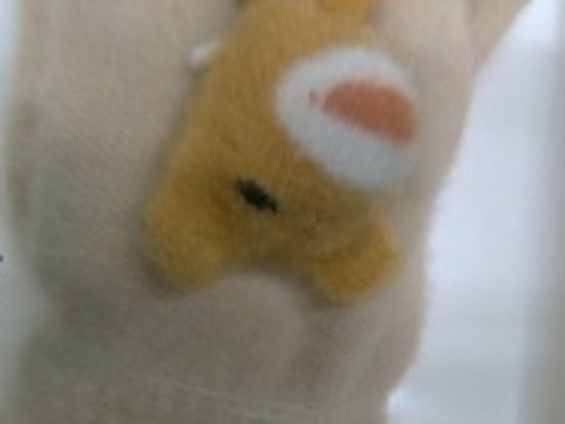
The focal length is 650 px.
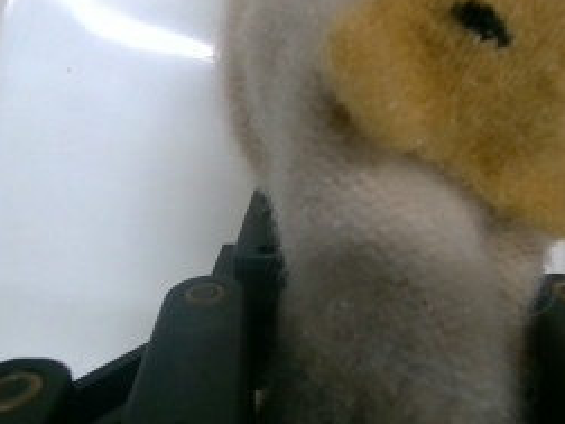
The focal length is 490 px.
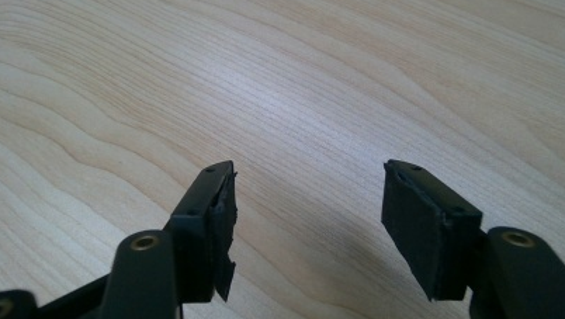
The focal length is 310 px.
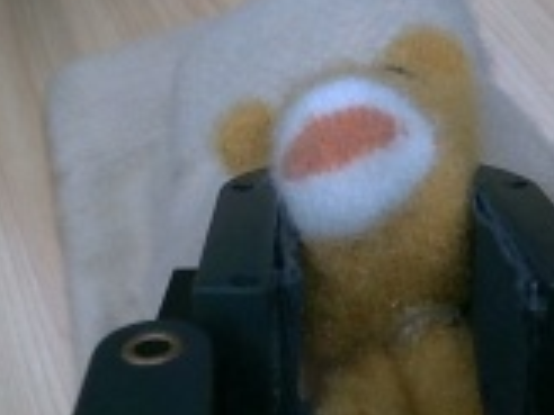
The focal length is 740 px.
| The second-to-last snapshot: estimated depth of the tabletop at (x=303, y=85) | 0.157m. |
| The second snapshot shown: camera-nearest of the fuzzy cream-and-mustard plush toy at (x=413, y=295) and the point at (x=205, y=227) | The fuzzy cream-and-mustard plush toy at (x=413, y=295). |
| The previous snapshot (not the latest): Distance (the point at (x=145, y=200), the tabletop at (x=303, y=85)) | 0.095m. |
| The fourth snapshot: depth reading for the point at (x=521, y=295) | 0.072m. |
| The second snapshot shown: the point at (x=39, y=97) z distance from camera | 0.139m. |
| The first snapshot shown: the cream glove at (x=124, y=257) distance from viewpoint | 0.097m. |
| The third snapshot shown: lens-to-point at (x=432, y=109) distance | 0.145m. |
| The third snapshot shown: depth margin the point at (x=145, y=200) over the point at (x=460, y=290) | 0.073m. |
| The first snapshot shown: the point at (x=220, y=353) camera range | 0.099m. |
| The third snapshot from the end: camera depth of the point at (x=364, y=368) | 0.063m. |
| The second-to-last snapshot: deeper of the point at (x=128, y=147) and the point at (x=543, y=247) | The point at (x=128, y=147). |
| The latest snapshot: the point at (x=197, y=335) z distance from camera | 0.070m. |
